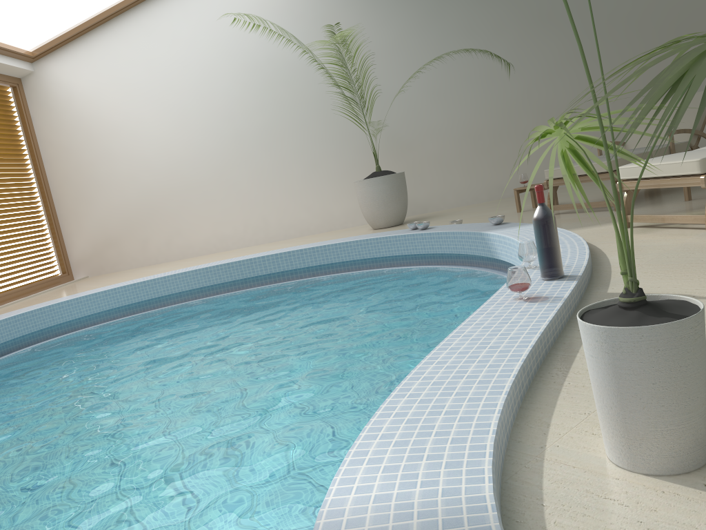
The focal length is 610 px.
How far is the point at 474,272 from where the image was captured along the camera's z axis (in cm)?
507

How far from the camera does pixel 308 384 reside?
10.1ft

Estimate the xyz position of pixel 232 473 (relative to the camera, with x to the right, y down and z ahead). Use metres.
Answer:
(-0.44, 0.77, 2.25)

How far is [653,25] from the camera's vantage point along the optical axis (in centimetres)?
807

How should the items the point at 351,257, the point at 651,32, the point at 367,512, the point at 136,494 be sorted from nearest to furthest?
1. the point at 367,512
2. the point at 136,494
3. the point at 351,257
4. the point at 651,32

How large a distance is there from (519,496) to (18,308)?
22.7 ft

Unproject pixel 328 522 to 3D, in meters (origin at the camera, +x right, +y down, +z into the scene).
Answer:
(-0.05, 0.50, 1.18)

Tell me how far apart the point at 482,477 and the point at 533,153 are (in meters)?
7.81

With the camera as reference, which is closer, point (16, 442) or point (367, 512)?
point (367, 512)

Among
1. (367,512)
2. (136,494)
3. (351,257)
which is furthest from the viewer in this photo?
(351,257)

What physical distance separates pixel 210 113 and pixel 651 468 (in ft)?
27.2

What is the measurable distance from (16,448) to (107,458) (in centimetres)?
69

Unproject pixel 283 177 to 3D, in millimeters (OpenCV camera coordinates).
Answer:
(-1003, -1260, 8767)

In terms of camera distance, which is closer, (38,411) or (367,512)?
(367,512)

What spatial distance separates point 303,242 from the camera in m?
7.96

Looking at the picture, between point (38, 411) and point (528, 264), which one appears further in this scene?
point (38, 411)

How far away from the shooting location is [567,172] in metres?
1.64

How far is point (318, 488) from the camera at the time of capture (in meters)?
2.01

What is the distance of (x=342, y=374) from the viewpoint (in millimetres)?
3132

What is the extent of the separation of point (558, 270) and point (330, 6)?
6.71 meters

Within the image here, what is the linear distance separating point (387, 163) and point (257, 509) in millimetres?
7073

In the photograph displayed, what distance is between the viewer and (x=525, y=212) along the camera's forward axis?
6.40 metres

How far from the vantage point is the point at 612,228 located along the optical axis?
4.36m
